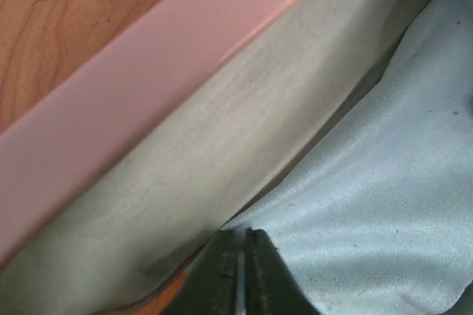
Is the light blue cloth @ (384, 223) located at the right of the gripper, in this picture? (yes/no)
Answer:
Yes.
What is the depth gap between the gripper fingertips and the light blue cloth @ (384, 223), along the approach direction only (centimeters)? Leave out the unit.
Answer:
1.2
